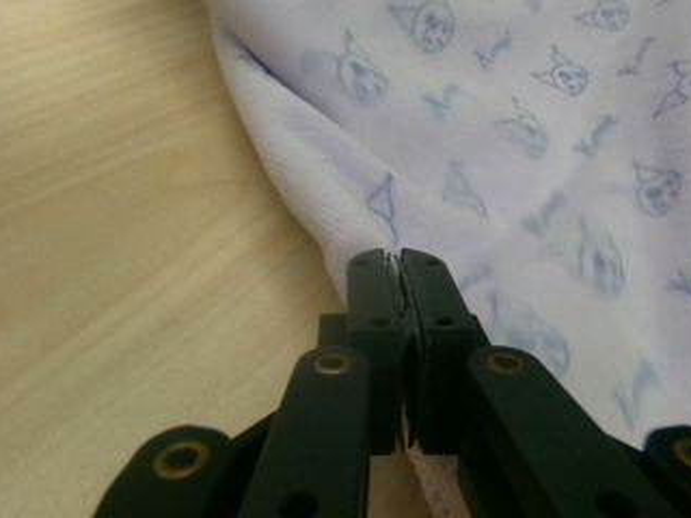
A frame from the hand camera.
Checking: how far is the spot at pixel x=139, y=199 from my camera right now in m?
About 0.140 m.
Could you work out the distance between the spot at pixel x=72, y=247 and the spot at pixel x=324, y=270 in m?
Around 0.071 m, point to point.
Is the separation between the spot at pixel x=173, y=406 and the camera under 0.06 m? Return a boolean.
False
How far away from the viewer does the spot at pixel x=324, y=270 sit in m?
Close to 0.146 m.
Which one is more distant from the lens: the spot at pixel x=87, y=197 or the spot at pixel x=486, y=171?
The spot at pixel x=486, y=171 lies farther out.
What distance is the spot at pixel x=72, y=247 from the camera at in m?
The depth is 0.128 m.
